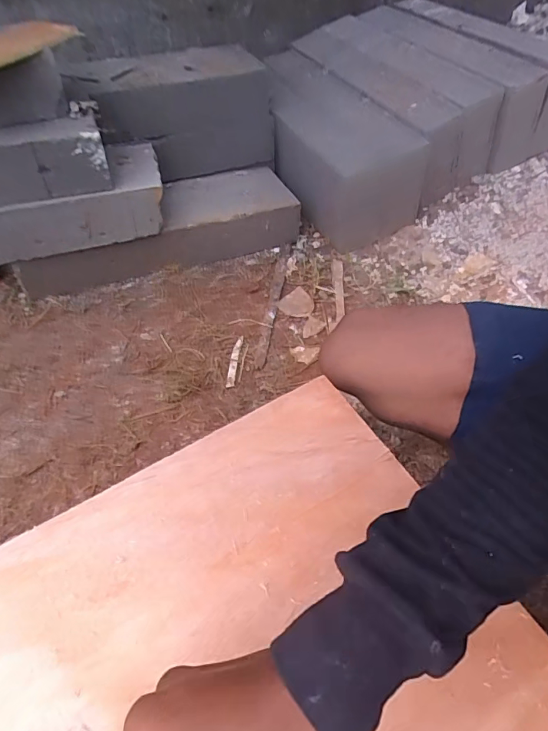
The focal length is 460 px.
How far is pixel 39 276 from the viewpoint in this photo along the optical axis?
85.9cm

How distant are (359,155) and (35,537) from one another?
100.7 cm

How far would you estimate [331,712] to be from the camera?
0.641 ft

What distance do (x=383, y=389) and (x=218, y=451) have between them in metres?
0.187

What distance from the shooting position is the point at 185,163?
1.050 meters

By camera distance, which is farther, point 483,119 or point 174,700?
point 483,119

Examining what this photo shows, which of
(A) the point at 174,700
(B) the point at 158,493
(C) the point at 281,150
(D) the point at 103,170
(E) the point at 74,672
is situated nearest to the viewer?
(A) the point at 174,700

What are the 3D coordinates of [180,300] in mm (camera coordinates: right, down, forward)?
(-185, -127, 898)

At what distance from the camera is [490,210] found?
0.997 meters

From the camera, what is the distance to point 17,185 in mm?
746

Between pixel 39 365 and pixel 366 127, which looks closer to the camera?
pixel 39 365

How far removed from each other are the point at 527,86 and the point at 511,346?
77.9cm

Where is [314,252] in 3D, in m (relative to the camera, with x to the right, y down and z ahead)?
(0.092, -0.256, 1.027)

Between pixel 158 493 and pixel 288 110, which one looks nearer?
pixel 158 493

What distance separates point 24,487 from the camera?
0.647m

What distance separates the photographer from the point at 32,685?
33.6 centimetres

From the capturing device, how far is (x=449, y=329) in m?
0.468

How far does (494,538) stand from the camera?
21.9 centimetres

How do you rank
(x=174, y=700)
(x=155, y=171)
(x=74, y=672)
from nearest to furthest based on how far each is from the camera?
(x=174, y=700) < (x=74, y=672) < (x=155, y=171)

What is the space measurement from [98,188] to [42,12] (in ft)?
1.921

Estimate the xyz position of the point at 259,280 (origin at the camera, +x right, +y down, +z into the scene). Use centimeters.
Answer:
(-3.0, -17.7, 95.2)

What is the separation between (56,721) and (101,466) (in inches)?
14.69

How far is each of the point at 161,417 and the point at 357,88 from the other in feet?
2.685
